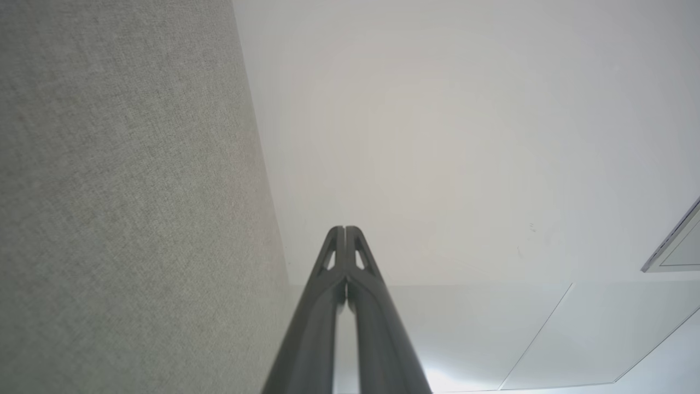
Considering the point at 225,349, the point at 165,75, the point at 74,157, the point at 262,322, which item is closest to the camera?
the point at 74,157

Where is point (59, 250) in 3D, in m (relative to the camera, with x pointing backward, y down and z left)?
(-0.121, 0.029, 0.140)

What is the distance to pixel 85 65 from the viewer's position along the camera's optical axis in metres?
0.13

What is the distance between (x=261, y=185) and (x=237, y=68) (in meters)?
0.16

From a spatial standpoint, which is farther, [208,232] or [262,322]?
[262,322]

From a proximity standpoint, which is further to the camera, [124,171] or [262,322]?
[262,322]

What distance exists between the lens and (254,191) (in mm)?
358

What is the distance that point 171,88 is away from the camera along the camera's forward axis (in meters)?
0.20

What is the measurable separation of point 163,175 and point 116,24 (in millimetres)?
97

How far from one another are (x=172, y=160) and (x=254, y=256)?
18.6 centimetres

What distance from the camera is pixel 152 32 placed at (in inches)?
7.12

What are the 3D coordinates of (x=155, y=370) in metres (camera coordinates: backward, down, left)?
(-0.178, 0.126, 0.136)

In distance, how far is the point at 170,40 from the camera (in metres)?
0.20

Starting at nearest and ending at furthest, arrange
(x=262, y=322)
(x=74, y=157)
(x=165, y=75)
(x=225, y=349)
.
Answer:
(x=74, y=157) < (x=165, y=75) < (x=225, y=349) < (x=262, y=322)

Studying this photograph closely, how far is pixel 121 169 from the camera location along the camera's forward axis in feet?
0.51

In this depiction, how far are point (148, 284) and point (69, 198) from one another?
0.250ft

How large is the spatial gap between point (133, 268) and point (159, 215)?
0.129 feet

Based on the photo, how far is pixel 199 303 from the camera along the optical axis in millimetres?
226

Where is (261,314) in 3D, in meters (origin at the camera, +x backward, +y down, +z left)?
(-0.369, 0.173, 0.123)

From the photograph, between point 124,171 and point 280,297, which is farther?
point 280,297

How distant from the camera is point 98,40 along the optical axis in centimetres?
14.0

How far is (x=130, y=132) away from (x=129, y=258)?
0.08 m

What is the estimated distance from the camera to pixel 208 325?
0.784 feet
